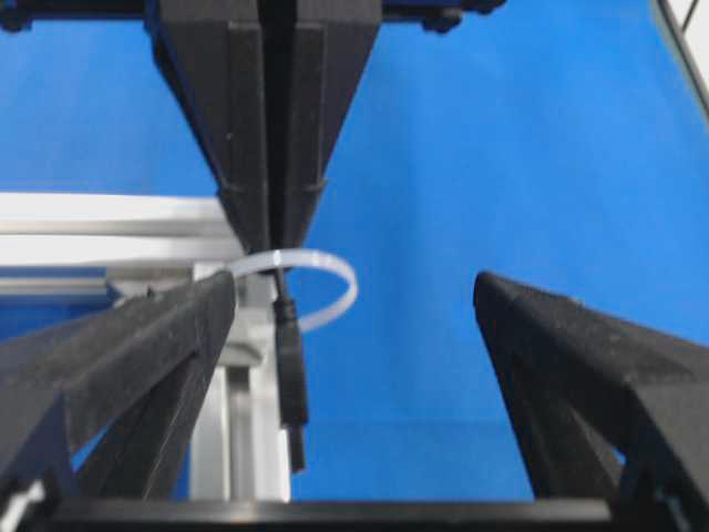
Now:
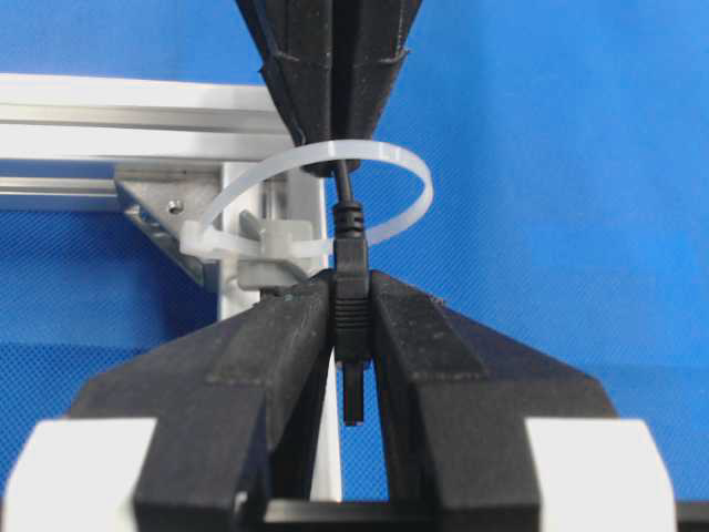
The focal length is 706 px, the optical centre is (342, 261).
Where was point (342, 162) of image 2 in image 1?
[282, 266]
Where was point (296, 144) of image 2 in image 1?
[245, 254]
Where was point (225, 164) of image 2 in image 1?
[195, 266]
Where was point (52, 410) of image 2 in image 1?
hidden
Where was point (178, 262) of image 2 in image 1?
hidden
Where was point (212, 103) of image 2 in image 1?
[183, 215]
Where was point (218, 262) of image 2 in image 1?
hidden
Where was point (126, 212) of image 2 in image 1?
[113, 305]
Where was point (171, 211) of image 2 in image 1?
hidden
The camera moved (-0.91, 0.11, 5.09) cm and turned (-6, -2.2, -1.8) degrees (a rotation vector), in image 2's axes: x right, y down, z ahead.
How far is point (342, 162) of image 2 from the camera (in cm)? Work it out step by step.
Same point in image 1: (282, 266)
Lens distortion: small
With the camera's turn undone = (282, 266) rotated by (6, 2.2, 1.8) degrees = (310, 190)
Disparity in x = 310 - 342 = -32 px
Pixels from centre = 310 - 342 = -32 px
Depth = (focal length * move right - pixels from centre * move ahead) / disparity = (706 * (-0.91) - (-32) * 5.09) / (-32) = (-642.46 - (-162.88)) / (-32) = -479.58 / (-32) = 15.0 cm
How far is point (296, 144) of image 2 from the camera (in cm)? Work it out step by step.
Same point in image 1: (245, 254)
Lens distortion: small
With the camera's turn undone = (245, 254) rotated by (6, 2.2, 1.8) degrees = (273, 177)
Disparity in y = 177 - 144 = 33 px
Pixels from centre = 177 - 261 = -84 px
Depth = (focal length * move down - pixels from centre * move ahead) / disparity = (706 * 0.11 - (-84) * 5.09) / 33 = (77.66 - (-427.56)) / 33 = 505.22 / 33 = 15.3 cm
